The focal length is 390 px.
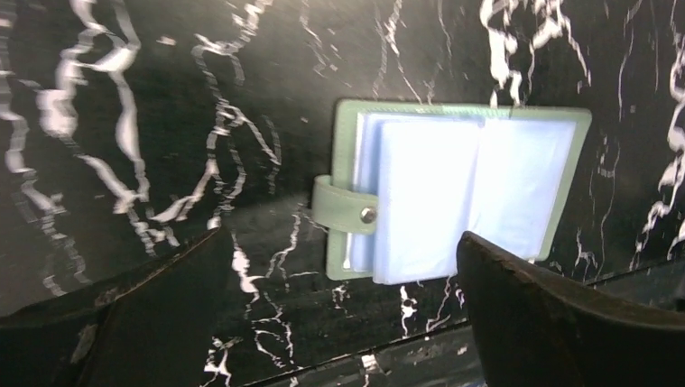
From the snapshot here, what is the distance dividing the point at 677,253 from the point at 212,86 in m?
0.378

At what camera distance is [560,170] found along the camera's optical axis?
9.91 inches

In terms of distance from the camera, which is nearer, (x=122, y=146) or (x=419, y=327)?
(x=122, y=146)

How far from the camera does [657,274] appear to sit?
0.320 metres

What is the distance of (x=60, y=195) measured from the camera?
183 millimetres

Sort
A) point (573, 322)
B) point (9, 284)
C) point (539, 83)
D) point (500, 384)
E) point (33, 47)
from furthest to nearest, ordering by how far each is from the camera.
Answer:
point (539, 83) → point (9, 284) → point (33, 47) → point (500, 384) → point (573, 322)

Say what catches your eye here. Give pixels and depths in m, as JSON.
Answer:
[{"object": "card holder", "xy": [459, 192], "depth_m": 0.234}]

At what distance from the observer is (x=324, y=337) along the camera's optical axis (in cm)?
25.5

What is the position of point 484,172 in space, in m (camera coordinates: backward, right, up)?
(-0.235, 0.086, 0.013)

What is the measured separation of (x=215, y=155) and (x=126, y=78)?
1.99 inches

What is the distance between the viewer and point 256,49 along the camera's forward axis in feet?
0.596

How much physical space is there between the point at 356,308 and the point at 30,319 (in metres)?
0.204

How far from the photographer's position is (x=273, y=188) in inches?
8.22

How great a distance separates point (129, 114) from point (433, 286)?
8.06 inches

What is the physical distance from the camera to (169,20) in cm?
16.9

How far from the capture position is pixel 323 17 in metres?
0.184

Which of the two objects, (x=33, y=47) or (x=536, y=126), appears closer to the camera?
(x=33, y=47)

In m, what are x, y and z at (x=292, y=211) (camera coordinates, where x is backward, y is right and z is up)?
(-0.216, -0.027, -0.010)
